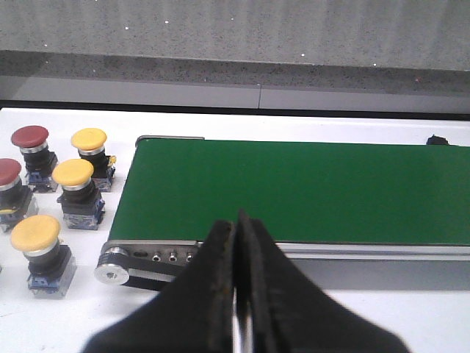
* **which closer to hand, the red button seen at 31,136 or the yellow button seen at 37,232:** the yellow button
